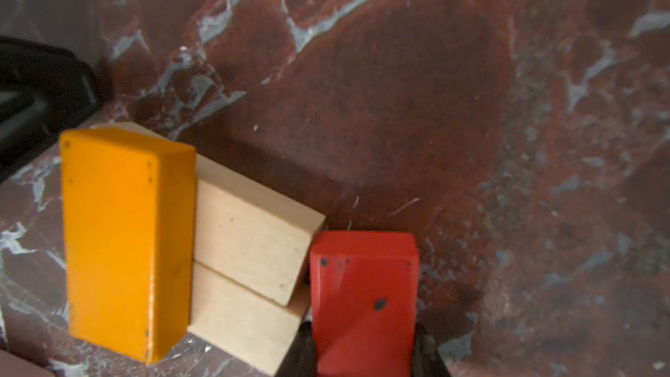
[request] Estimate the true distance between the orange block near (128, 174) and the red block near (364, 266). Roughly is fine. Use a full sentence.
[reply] As the crow flies, the orange block near (128, 174) to the red block near (364, 266) is 0.07 meters.
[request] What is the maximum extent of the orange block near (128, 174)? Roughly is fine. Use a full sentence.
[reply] The longest side of the orange block near (128, 174) is approximately 0.06 meters.
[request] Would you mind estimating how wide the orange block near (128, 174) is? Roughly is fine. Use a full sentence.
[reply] The breadth of the orange block near (128, 174) is about 0.04 meters.
